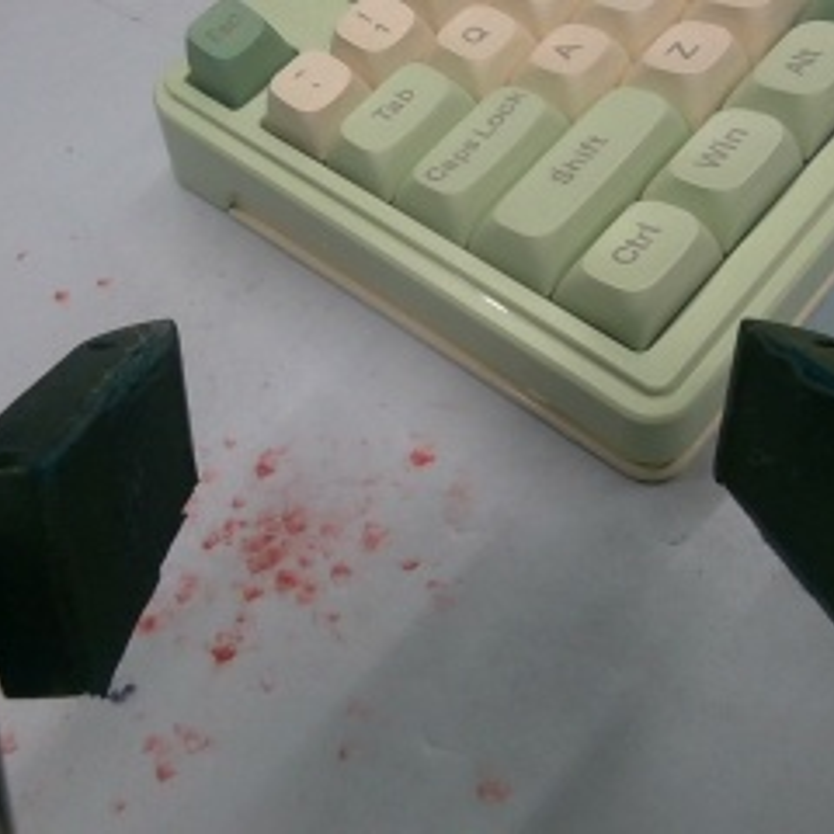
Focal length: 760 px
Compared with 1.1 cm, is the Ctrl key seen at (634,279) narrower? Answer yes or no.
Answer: No.
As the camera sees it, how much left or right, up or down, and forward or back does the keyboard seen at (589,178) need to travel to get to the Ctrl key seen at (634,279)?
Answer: 0.5 cm to the right, then 1.9 cm down, then 1.0 cm back.
